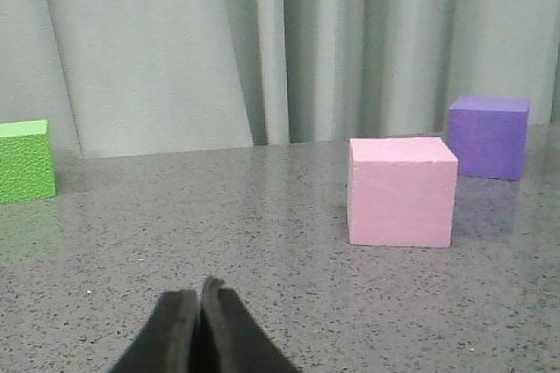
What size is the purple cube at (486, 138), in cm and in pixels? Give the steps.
Actual size ~ 7.1 cm
Edge pixels: (485, 177), (489, 98)
Apparent size = sqrt((489 - 485)**2 + (177 - 98)**2) = 79 px
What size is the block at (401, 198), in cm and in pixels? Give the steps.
Actual size ~ 7.6 cm
Edge pixels: (400, 246), (404, 139)
Apparent size = sqrt((404 - 400)**2 + (246 - 139)**2) = 107 px
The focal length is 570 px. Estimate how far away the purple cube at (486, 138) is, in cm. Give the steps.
Depth = focal length * actual size / apparent size = 570 * 7.1 / 79 = 51.2 cm
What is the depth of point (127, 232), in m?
0.429
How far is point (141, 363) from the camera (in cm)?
8.6
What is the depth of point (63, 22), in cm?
60.1
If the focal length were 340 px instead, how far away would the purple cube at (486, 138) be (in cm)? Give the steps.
Depth = focal length * actual size / apparent size = 340 * 7.1 / 79 = 30.6 cm
